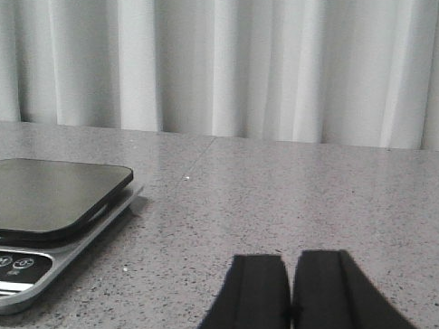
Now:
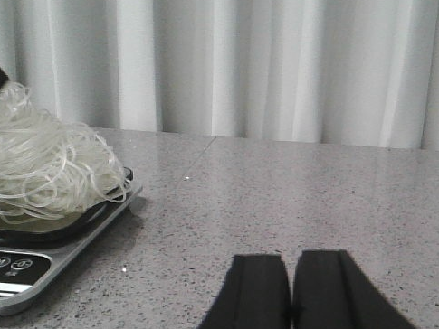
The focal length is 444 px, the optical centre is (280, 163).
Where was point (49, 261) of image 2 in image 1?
[50, 260]
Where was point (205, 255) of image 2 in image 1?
[206, 254]
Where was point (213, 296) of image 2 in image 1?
[213, 296]
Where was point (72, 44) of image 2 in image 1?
[73, 44]
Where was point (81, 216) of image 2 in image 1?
[81, 216]
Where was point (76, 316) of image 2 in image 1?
[77, 315]
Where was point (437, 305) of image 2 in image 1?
[437, 304]
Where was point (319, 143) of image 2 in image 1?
[319, 143]
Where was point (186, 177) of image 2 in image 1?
[187, 177]
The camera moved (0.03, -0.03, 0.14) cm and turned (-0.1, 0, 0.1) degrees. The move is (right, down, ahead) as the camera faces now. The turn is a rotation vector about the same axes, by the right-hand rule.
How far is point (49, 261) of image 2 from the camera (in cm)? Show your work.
Same point in image 1: (50, 260)
Lens distortion: small
Without the rotation = (50, 260) rotated by (0.1, 0, -0.1) degrees = (50, 260)
Parallax in x = 50 − 49 = 1 px, too small to triangulate
Estimated depth ≈ 29.6 cm
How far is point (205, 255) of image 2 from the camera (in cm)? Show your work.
Same point in image 1: (206, 254)
Lens distortion: small
Without the rotation = (206, 254) rotated by (0.1, 0, -0.1) degrees = (206, 253)
Parallax in y = 253 − 255 = -2 px, too small to triangulate
Estimated depth ≈ 36.1 cm
